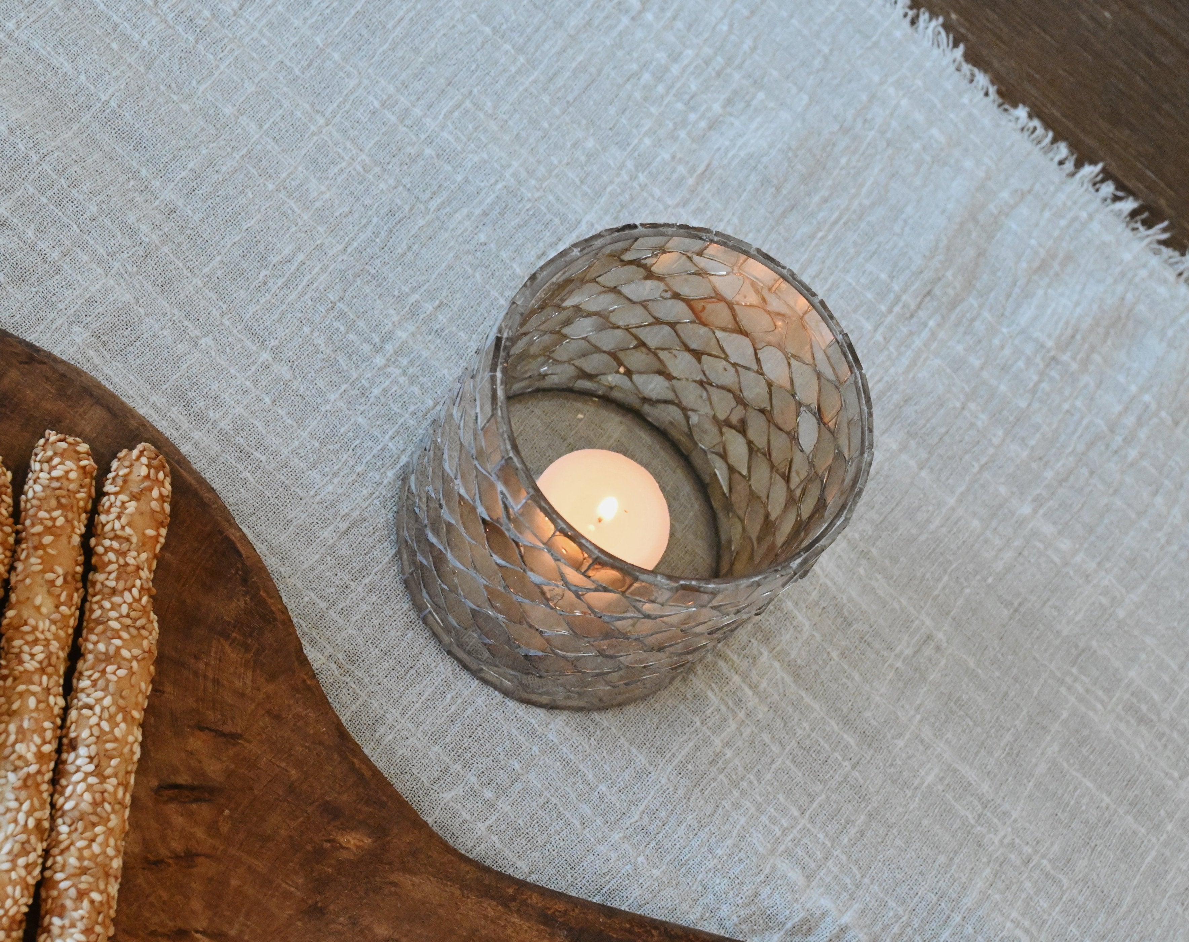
how far apart the spot at pixel (x=733, y=352) and the candle holder rim @ (x=530, y=479)
In mm, please. Answer in JSON.
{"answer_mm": 91}
Hey, which is nearer the camera, the candle holder rim @ (x=530, y=479) or the lit candle @ (x=610, y=503)? Answer in JSON.
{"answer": "candle holder rim"}
How far back from the lens is the spot at pixel (x=432, y=221) (mm)? Answer in JSON.
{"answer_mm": 462}
Range to the spot at pixel (x=408, y=129) (mm)? Answer in JSON.
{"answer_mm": 466}
What is the distance between the lit candle @ (x=610, y=503) and the spot at pixel (x=140, y=297), measured point to point (mm)? Answer in JSON.
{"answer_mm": 142}
Please give distance of the spot at pixel (x=408, y=129) from the spot at pixel (x=432, y=221). In mm, please. Answer in JSON.
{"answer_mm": 29}
Quick sanity check: the spot at pixel (x=140, y=297) more than 300 millimeters out from the camera? Answer in JSON.
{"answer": true}
